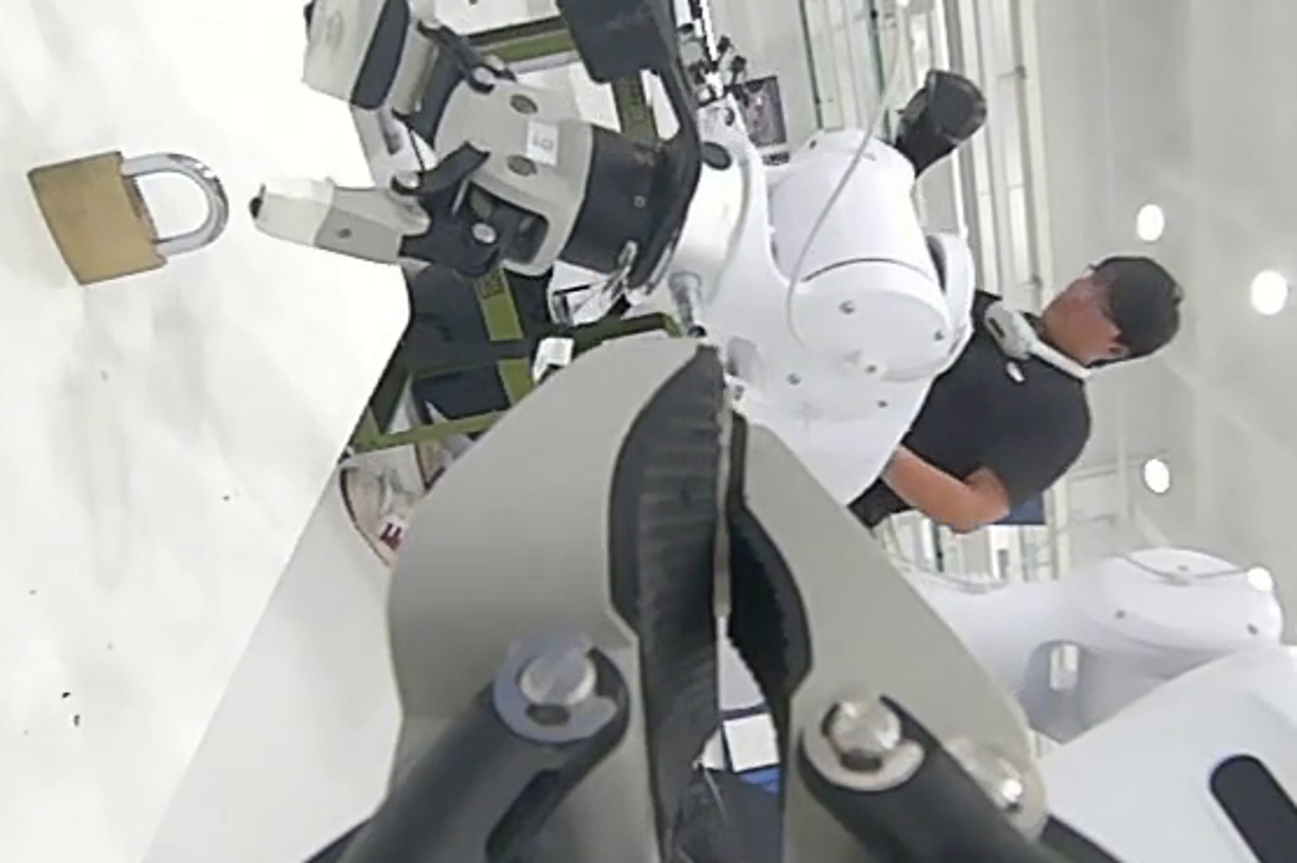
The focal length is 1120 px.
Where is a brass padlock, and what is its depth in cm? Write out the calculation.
Position in the image: (94, 213)
Edge pixels: (120, 154), (145, 270)
Span in the image = √((145 − 120)² + (270 − 154)²) = 119 px
Real span ≈ 4.3 cm
Depth = focal length × real span / span in the image = 1120 × 4.3 / 119 = 40.5 cm
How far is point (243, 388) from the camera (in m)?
0.536
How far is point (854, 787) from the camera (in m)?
0.086
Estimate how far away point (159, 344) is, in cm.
46.5
